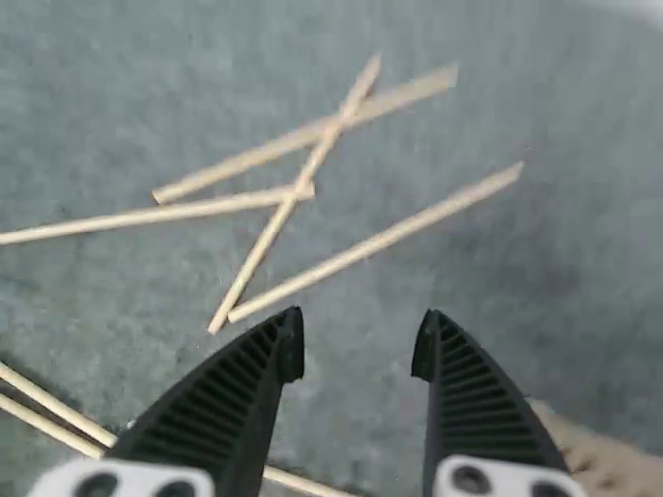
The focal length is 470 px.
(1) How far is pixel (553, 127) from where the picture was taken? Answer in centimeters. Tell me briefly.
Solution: The camera sees pixel (553, 127) at a depth of 28.2 centimeters.
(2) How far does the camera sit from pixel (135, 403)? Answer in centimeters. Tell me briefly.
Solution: The z-distance from the camera to pixel (135, 403) is 24.7 centimeters.
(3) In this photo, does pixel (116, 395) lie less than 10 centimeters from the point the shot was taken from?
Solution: nope
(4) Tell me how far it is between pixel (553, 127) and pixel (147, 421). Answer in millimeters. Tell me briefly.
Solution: A string stretched from pixel (553, 127) to pixel (147, 421) would measure 275 millimeters.
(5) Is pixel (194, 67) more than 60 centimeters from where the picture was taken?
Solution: nope
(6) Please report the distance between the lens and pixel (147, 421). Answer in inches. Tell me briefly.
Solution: The range from the camera to pixel (147, 421) is 3.5 inches.
